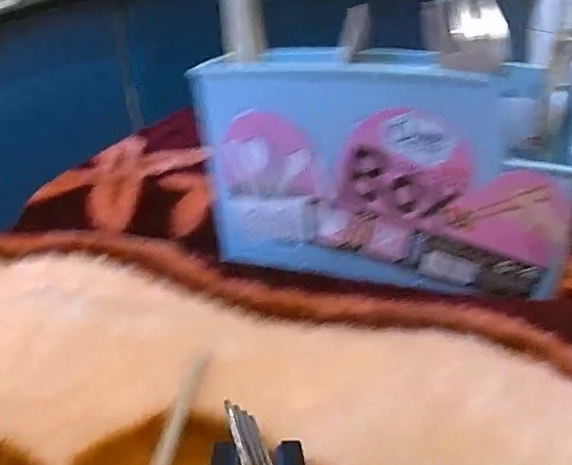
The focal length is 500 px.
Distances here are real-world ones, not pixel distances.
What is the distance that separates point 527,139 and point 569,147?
1.02 inches

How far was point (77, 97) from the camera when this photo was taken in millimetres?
681

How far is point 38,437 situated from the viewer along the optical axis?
0.165m

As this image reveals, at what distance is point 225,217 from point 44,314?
0.111 meters

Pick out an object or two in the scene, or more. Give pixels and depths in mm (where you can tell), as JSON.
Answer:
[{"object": "light blue utensil box", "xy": [281, 110], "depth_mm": 224}, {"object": "wooden chopstick", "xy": [170, 457], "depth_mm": 153}, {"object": "metal fork", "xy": [247, 441]}]

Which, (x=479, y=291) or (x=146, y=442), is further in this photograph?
(x=479, y=291)

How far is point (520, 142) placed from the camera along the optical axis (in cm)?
24.8

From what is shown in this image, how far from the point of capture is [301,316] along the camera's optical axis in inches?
8.66

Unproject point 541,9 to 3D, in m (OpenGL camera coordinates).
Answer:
(0.788, 0.731, -1.280)

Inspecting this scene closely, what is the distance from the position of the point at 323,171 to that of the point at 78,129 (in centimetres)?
59.0

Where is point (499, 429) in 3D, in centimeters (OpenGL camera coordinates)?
(7.9, -6.7, -15.6)

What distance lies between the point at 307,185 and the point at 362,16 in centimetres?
9.4

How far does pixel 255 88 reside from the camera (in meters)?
0.223

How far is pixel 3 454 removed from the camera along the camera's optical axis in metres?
0.158

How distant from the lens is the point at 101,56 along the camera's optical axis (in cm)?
68.1

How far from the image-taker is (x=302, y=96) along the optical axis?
217mm

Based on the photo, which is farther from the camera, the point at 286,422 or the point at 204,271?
the point at 204,271

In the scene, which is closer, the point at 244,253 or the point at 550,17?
the point at 244,253
